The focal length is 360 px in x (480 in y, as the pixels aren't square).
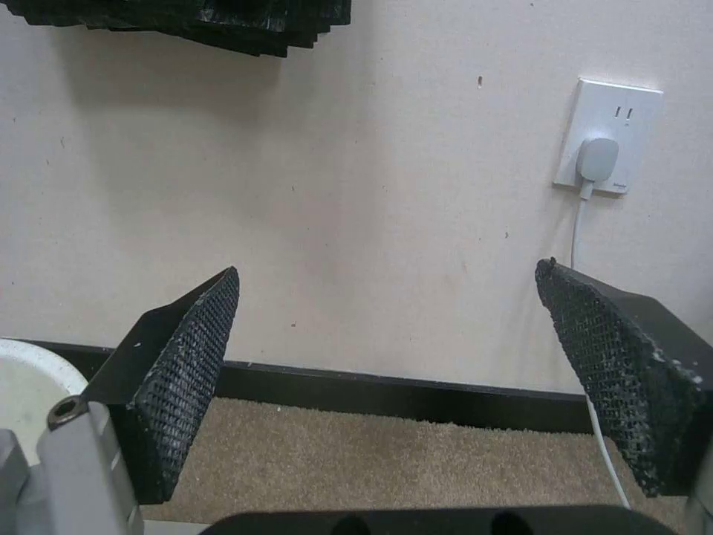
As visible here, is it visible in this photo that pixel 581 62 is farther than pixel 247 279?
No

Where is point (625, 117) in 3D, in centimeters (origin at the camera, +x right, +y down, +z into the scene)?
(27.9, -11.7, 37.1)

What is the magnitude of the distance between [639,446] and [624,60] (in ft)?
1.26

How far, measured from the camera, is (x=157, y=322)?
0.298 feet

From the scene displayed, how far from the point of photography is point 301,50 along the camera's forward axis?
37.6 cm

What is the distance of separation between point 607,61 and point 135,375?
1.436ft

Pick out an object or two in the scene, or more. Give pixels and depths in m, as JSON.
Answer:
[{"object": "wall socket", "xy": [610, 134], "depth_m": 0.380}]

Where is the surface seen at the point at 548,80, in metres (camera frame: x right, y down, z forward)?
(0.194, -0.143, 0.364)

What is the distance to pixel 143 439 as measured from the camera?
7.3 cm

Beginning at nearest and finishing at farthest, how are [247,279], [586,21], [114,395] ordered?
1. [114,395]
2. [586,21]
3. [247,279]

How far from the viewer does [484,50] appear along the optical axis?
1.174 ft

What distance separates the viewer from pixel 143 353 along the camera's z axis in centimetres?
8.2

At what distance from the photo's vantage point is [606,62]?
13.89 inches

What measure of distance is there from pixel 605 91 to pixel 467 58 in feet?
0.47

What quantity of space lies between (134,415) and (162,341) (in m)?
0.02

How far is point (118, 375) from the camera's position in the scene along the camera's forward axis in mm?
77

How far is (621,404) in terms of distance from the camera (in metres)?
0.08
